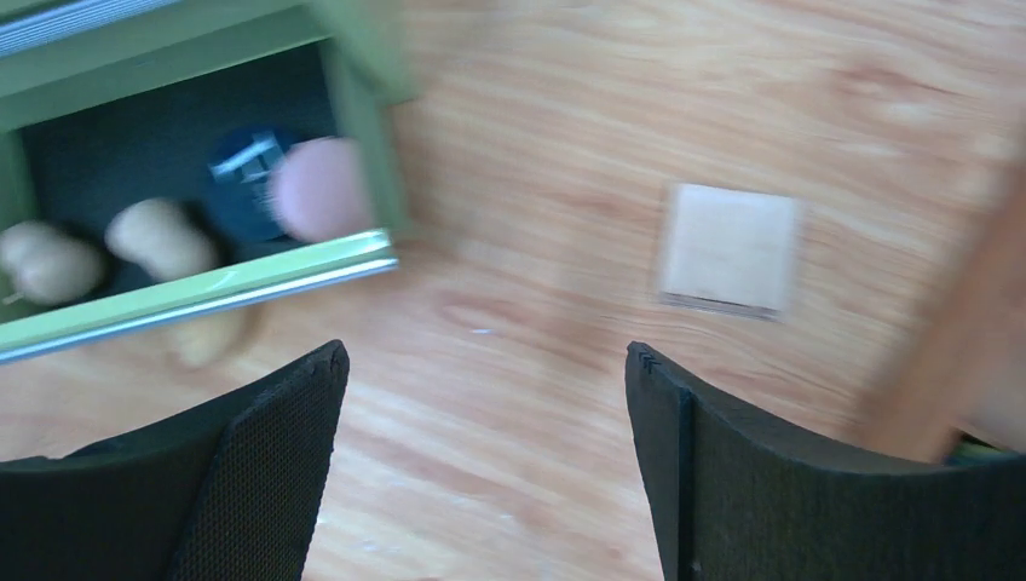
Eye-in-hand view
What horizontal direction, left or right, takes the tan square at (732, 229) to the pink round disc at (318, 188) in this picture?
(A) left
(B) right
(A) left

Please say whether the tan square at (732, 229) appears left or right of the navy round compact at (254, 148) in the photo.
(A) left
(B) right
(B) right

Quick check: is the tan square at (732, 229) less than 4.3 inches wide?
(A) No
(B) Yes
(B) Yes

